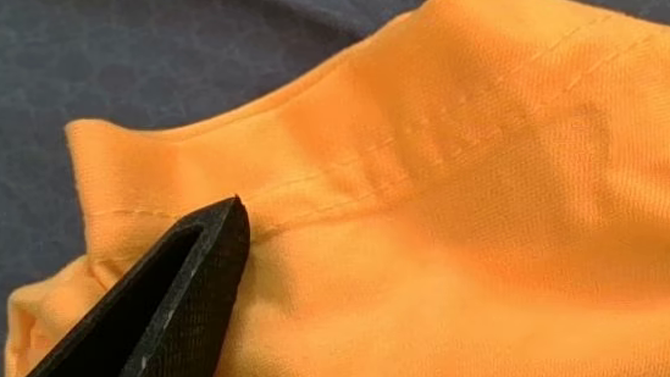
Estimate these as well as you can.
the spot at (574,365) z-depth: 112 millimetres.
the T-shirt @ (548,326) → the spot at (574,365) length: 8 millimetres.
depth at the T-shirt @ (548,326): 117 millimetres.
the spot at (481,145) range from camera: 126 millimetres.
